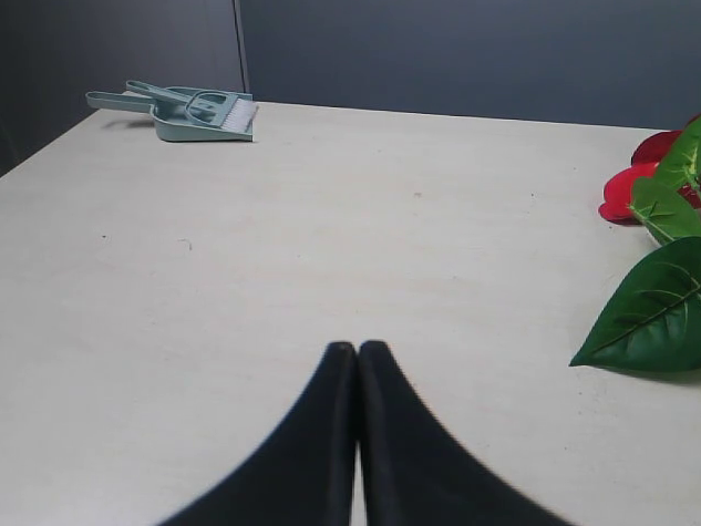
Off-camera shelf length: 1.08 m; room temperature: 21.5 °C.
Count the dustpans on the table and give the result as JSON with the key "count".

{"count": 1}

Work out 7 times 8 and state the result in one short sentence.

Seven times eight is 56.

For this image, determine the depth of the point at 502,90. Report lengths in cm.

73.0 cm.

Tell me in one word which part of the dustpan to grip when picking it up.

Handle

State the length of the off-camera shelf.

1.08 m

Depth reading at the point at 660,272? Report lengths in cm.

The depth is 33.3 cm.

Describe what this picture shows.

A pale wooden table holds a small grey-green dustpan and brush at the far left and some red flowers with green leaves at the right edge, with dark gripper fingers in the foreground.

